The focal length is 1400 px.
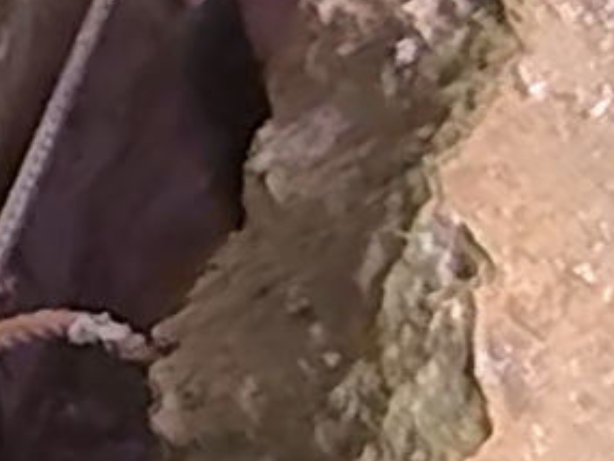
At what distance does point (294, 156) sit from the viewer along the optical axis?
44.2cm

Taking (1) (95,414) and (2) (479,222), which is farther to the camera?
(1) (95,414)

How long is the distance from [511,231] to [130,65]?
55.2 centimetres

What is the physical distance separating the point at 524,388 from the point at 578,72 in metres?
0.092

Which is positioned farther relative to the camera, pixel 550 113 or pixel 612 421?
pixel 550 113

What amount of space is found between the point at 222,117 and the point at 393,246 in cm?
26.4

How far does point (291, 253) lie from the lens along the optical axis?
1.371ft

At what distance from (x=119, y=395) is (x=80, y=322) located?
367 mm

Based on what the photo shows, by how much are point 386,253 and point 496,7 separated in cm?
8.0

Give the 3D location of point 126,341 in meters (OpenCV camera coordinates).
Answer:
(-0.062, 0.038, 0.480)

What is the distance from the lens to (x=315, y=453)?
366mm

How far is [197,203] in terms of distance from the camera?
87.3 cm

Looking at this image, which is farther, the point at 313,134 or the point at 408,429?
the point at 313,134

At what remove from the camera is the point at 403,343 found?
35.6 cm

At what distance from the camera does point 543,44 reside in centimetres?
38.5

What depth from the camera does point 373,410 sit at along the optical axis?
35.3 centimetres

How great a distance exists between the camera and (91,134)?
34.95 inches

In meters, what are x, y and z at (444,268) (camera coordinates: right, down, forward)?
(0.035, 0.009, 0.360)

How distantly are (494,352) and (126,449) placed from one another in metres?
0.512

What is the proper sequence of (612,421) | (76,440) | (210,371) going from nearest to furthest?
(612,421) < (210,371) < (76,440)

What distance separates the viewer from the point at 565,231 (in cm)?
36.1

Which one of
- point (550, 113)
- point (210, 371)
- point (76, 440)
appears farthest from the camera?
point (76, 440)

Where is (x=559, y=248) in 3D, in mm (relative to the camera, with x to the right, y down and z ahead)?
(63, 4, 359)
